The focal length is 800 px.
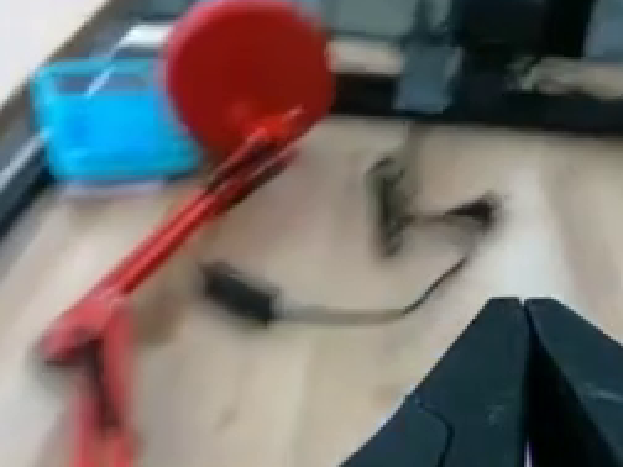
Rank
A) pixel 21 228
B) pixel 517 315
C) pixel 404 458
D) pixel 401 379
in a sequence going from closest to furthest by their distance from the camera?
pixel 404 458
pixel 517 315
pixel 401 379
pixel 21 228

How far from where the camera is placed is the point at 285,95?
688mm

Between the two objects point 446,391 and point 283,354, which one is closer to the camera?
point 446,391

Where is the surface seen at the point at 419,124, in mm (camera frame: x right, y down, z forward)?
(108, -109, 790)

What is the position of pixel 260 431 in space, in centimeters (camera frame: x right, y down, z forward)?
(-2.8, 11.7, 49.3)

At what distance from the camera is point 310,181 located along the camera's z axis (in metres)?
0.709

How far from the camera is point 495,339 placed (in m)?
0.088

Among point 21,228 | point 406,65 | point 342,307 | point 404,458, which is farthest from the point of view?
point 406,65

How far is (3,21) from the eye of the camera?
95.3 cm

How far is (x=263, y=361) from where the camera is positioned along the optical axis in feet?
1.764

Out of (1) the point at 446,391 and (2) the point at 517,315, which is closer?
(1) the point at 446,391

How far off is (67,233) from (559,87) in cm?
50.5

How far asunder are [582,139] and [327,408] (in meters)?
0.427

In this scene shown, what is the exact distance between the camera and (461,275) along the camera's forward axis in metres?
0.606

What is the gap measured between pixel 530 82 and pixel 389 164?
0.230 m

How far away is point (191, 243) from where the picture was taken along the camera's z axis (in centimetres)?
63.7

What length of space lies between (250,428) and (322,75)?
1.047 feet

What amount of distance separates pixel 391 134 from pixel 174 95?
21.4 cm

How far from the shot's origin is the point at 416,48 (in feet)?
2.901

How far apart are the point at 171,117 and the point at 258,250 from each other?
170 mm

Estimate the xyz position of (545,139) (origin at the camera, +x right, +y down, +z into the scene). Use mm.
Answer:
(233, -94, 773)

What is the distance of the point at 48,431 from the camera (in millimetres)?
496

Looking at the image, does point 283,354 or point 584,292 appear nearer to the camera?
point 283,354
